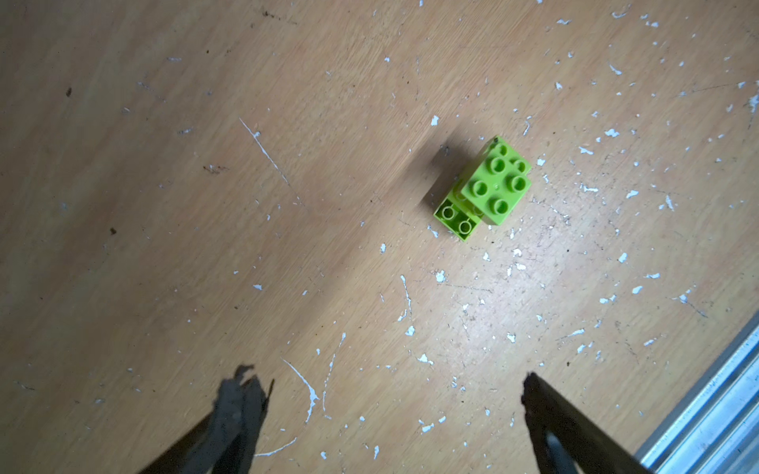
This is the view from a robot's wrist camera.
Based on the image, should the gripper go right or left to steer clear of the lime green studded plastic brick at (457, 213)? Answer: left
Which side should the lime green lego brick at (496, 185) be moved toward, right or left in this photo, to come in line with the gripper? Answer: left
